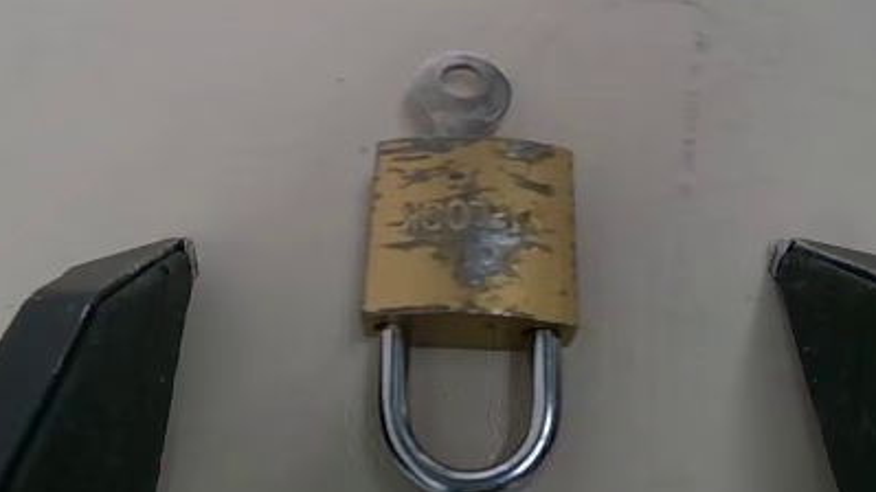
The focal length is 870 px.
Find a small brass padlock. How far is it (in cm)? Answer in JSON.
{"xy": [470, 251], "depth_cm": 8.9}
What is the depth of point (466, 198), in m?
0.092
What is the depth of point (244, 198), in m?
0.100
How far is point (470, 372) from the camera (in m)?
0.092
